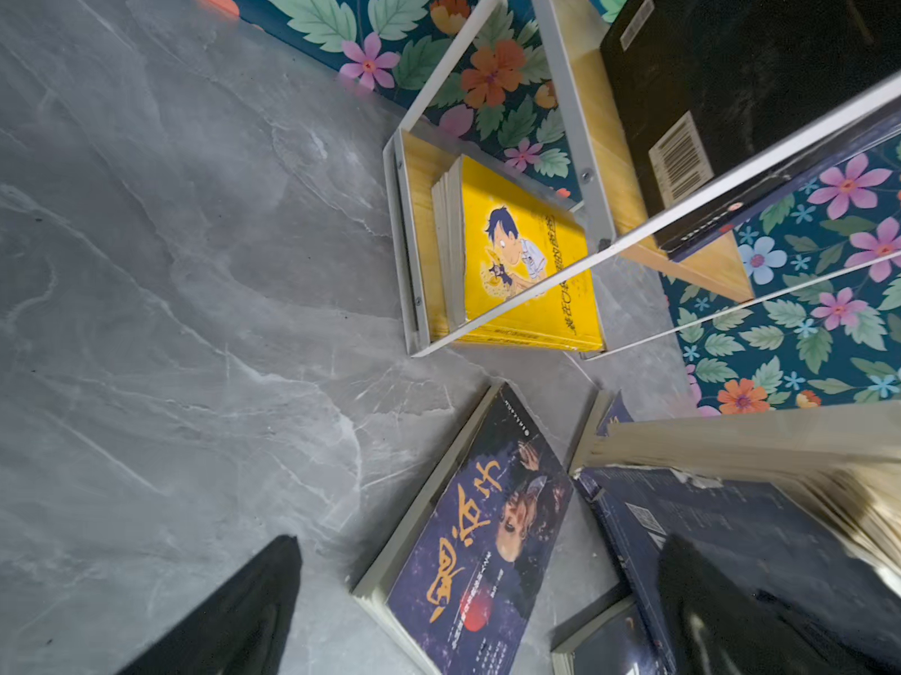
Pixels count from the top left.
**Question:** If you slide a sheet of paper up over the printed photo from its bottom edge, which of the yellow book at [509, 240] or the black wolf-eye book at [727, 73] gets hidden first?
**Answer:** The yellow book.

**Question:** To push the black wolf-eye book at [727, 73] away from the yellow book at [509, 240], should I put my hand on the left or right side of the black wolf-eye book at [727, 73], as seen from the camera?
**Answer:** Left.

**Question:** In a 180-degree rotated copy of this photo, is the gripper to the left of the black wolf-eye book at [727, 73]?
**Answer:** No.

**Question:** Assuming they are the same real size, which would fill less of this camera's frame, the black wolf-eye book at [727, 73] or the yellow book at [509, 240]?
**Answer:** The yellow book.

